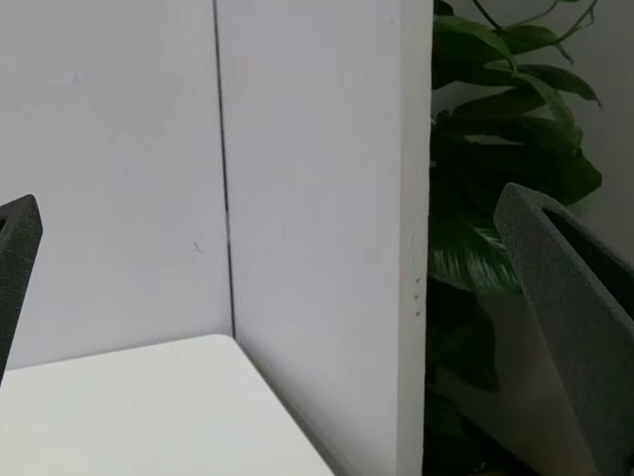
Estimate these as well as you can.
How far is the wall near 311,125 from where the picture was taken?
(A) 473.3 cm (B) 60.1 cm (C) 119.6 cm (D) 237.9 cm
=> B
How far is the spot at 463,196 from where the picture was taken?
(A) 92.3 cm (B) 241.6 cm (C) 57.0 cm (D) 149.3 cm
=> A
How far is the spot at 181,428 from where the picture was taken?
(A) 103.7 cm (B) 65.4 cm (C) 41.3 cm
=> B
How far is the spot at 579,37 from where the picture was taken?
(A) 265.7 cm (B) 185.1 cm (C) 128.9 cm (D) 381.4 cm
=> C
